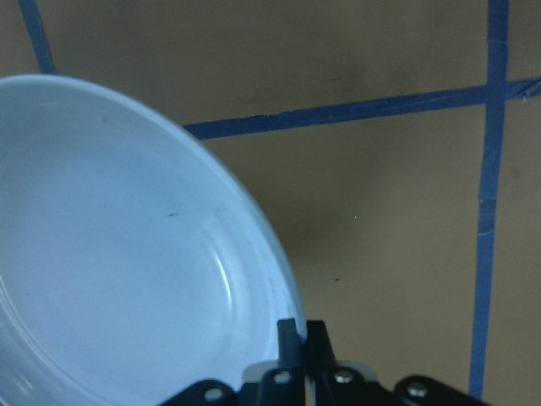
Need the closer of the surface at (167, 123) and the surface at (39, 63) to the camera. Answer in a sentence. Of the surface at (167, 123) and the surface at (39, 63), the one in front from the camera's view is the surface at (167, 123).
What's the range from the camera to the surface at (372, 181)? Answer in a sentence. The camera is separated from the surface at (372, 181) by 232 millimetres.
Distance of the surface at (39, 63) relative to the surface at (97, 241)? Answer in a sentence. From the surface at (97, 241) to the surface at (39, 63) it is 111 millimetres.
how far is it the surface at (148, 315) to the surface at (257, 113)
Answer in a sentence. A straight line from the surface at (148, 315) to the surface at (257, 113) would be 127 millimetres long.
